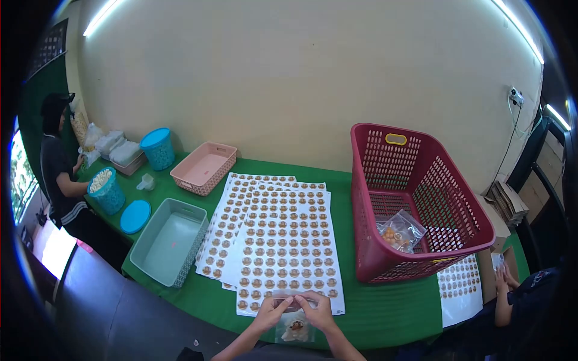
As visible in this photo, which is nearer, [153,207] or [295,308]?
[295,308]

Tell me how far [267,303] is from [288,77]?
0.770m

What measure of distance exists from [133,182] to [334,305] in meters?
1.208

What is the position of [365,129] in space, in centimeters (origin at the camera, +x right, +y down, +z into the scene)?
(27.6, -17.3, 66.1)

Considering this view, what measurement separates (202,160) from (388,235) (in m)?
0.917

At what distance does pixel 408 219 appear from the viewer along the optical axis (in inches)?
26.04

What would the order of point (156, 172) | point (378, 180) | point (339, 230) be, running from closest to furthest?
point (339, 230)
point (378, 180)
point (156, 172)

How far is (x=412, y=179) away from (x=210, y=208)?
91.1 cm

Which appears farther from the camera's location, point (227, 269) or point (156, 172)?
point (156, 172)

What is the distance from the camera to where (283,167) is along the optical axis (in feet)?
3.020

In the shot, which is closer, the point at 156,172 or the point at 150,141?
the point at 150,141

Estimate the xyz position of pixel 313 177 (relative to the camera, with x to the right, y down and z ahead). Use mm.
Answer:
(90, 13, 864)

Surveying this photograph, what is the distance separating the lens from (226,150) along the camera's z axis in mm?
948

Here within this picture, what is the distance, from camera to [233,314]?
0.408 m

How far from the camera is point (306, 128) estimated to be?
749mm

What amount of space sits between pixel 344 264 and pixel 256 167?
2.024ft

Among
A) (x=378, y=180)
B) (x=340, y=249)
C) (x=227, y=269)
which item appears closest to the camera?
(x=227, y=269)

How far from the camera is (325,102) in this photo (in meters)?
0.690

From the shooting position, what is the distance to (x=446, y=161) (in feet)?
1.789

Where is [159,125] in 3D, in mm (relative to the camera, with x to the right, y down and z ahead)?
(-1078, -400, 1163)

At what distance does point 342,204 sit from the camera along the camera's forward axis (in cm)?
74.4

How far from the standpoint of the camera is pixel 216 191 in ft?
2.522

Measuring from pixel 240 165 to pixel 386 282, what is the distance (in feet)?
2.762
